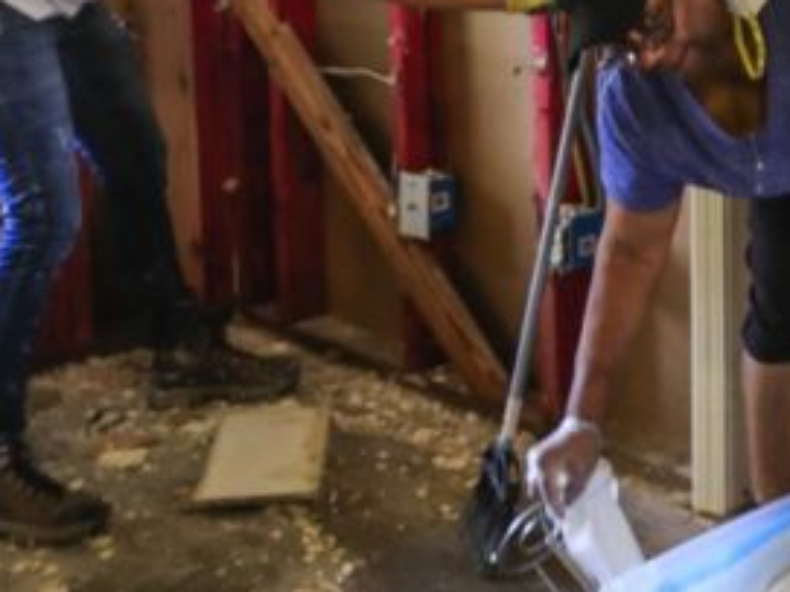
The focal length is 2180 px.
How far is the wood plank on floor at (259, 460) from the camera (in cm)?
378.1
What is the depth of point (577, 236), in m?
3.72
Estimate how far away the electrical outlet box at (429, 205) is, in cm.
405.1
